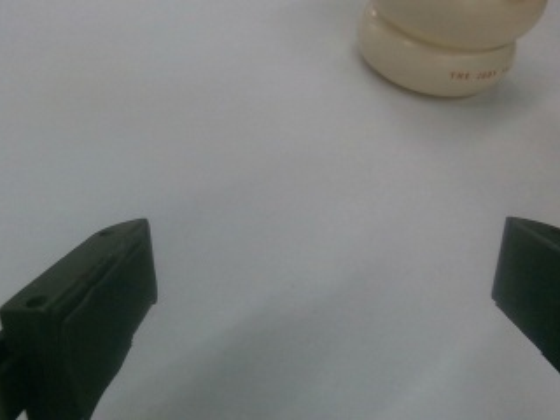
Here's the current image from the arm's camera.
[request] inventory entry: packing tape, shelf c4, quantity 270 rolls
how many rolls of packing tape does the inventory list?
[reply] the inventory lists 270 rolls of packing tape.
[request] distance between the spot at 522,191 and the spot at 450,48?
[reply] 8.8 centimeters
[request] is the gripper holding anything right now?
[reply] no, the jaws are open with nothing between them.
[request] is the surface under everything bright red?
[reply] no, it's a pale whitish grey
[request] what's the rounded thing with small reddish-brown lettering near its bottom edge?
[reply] a glossy cream-colored item, only partly in view
